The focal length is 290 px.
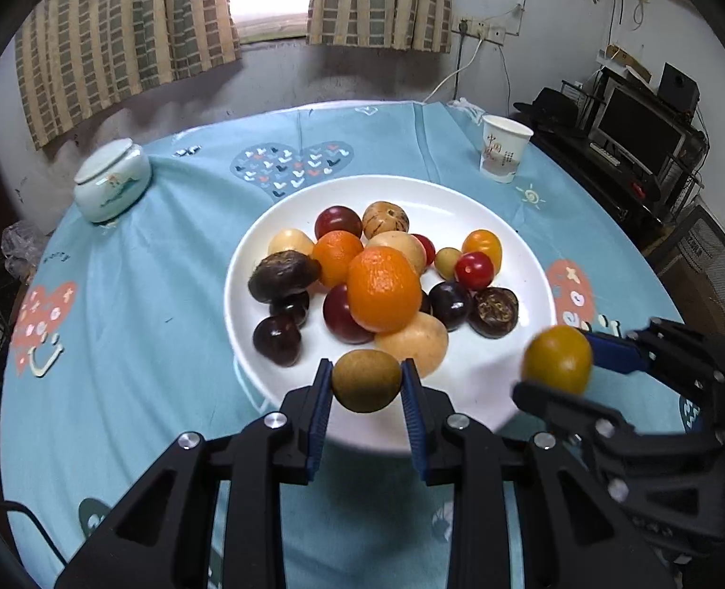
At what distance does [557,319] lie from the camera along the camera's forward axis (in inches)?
8.94

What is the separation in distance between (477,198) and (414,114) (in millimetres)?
255

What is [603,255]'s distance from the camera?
0.273m

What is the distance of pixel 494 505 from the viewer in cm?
4.5

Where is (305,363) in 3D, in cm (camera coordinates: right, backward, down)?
(-3.8, -19.0, 4.7)

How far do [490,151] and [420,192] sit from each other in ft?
0.495

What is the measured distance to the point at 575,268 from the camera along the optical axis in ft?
0.862

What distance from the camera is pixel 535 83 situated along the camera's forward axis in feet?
2.855

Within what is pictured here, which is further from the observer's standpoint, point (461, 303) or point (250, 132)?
point (250, 132)

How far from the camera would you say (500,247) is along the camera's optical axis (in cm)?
22.6

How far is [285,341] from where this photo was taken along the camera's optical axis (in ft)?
0.567

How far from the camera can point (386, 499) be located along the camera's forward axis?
14.6 centimetres

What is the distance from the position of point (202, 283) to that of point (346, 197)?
161 millimetres

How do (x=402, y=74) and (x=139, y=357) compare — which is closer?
(x=139, y=357)

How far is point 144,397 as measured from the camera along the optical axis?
166 millimetres

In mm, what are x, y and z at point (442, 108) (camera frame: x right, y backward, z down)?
(154, -465, -360)

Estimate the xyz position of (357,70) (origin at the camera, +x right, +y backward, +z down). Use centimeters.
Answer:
(-1.9, -78.2, -77.1)

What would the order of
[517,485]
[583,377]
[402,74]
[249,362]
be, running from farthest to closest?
1. [402,74]
2. [249,362]
3. [583,377]
4. [517,485]

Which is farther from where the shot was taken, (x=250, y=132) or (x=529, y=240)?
(x=250, y=132)

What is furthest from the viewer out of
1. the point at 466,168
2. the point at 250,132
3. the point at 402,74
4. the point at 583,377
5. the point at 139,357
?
the point at 402,74

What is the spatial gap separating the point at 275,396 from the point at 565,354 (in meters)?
0.147

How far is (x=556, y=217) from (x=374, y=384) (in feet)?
1.143

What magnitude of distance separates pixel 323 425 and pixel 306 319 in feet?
0.410
